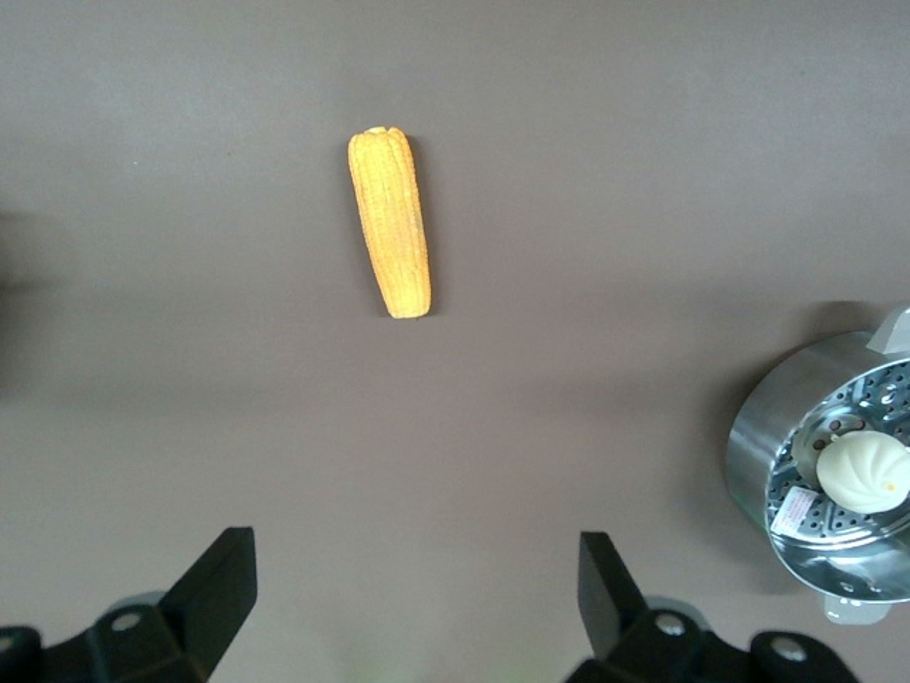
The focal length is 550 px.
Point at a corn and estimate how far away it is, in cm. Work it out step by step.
Pixel: (390, 224)
Opposite edges: (374, 127), (412, 318)
Apparent size = √((412 − 374)² + (318 − 127)²) = 195 px
True size ≈ 15.5 cm
Distance from the camera = focal length × true size / apparent size = 550 × 15.5 / 195 = 43.7 cm
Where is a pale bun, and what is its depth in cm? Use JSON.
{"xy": [862, 471], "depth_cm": 50.4}
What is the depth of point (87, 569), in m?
0.589
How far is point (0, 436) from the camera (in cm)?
54.2
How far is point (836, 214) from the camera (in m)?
0.477
